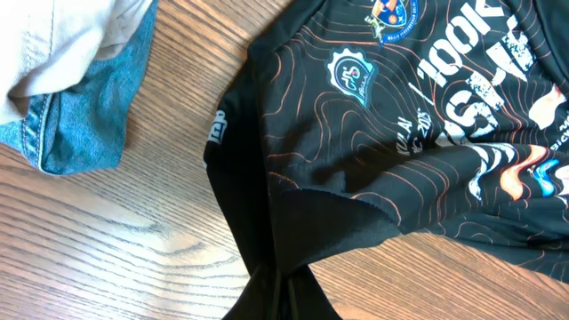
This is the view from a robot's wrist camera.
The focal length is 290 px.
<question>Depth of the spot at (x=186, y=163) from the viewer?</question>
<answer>8.7 in</answer>
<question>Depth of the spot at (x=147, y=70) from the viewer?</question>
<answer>7.9 in</answer>
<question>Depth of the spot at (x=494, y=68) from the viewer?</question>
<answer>10.2 in</answer>
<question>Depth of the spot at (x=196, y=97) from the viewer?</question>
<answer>8.4 in</answer>
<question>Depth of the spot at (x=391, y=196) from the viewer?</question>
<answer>9.7 in</answer>
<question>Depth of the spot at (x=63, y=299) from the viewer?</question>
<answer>8.8 in</answer>
